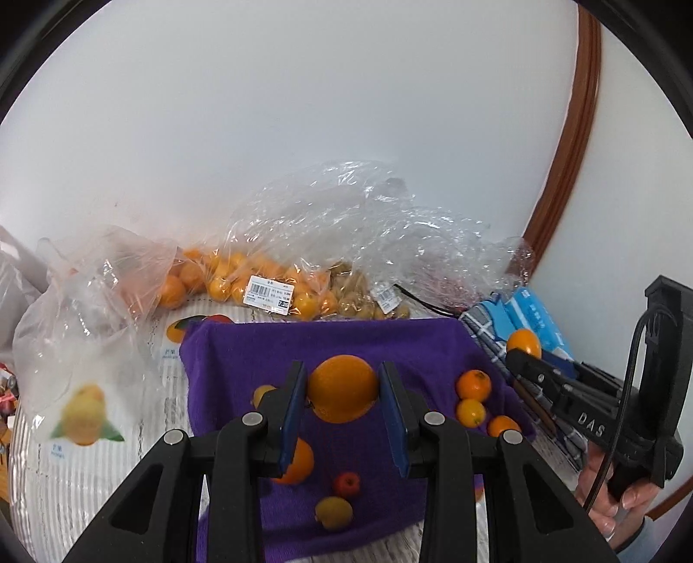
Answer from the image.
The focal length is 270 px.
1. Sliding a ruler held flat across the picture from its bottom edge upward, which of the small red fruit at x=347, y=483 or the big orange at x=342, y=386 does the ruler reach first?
the small red fruit
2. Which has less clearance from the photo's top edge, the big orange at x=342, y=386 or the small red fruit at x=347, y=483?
the big orange
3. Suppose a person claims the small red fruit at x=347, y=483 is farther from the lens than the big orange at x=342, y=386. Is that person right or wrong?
right
